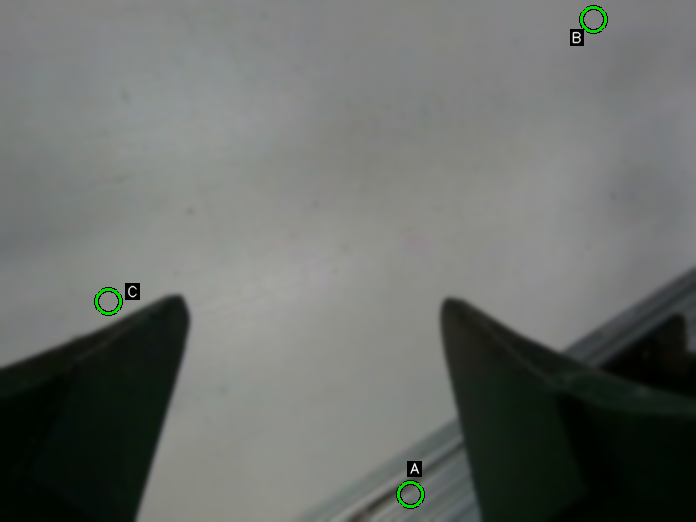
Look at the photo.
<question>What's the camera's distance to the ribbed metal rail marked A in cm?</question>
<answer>44.9</answer>
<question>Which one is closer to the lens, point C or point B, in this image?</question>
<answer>point C</answer>
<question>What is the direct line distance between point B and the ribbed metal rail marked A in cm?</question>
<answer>53.5</answer>
